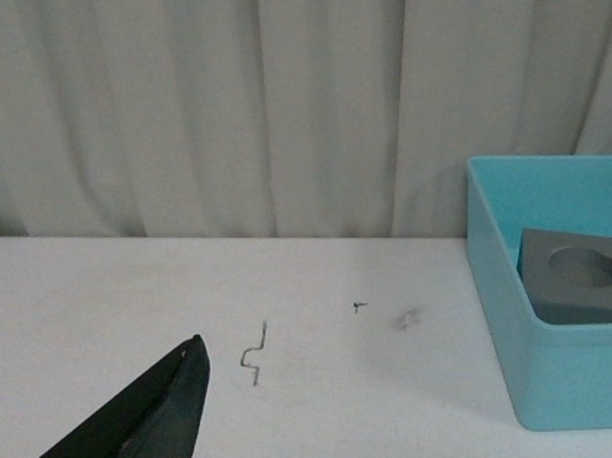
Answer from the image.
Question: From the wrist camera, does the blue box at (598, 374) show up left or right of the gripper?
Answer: right

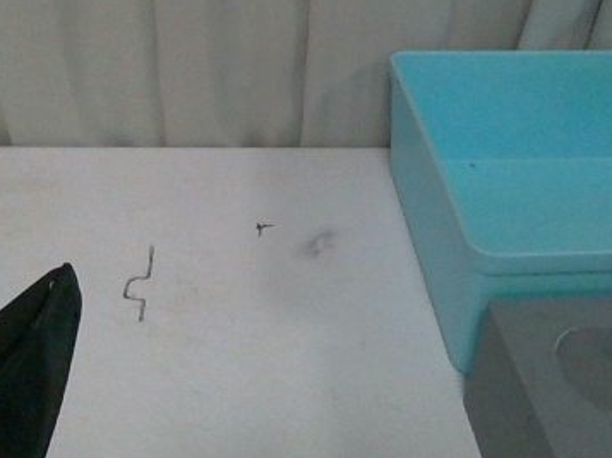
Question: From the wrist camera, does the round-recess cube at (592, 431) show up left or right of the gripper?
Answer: right

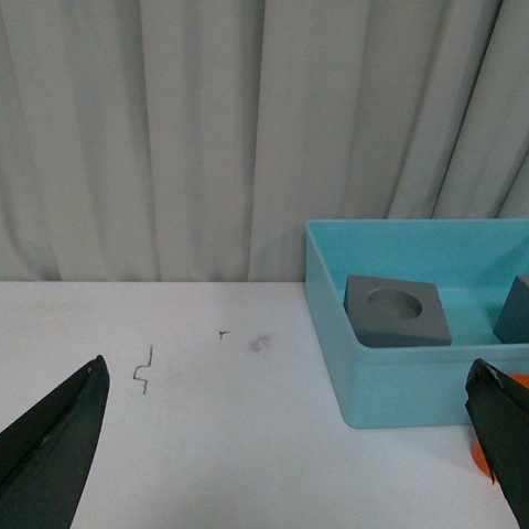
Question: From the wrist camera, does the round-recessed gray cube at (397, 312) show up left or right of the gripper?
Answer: right

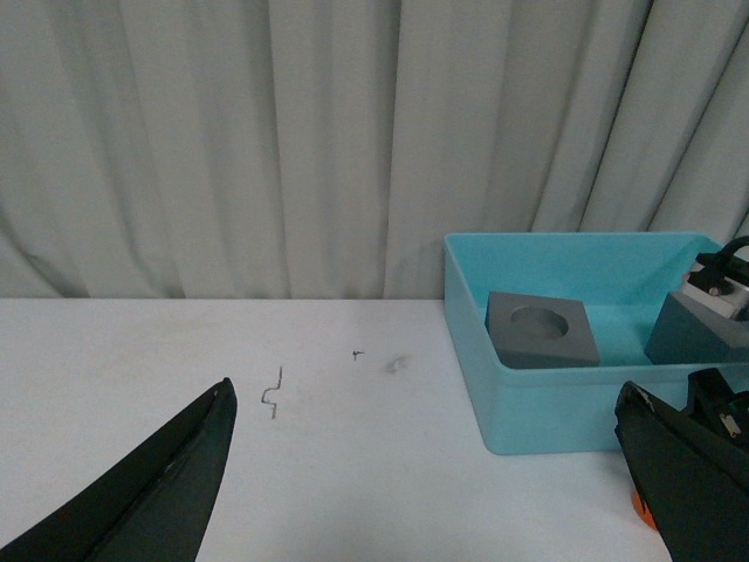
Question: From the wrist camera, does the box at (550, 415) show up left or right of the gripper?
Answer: right

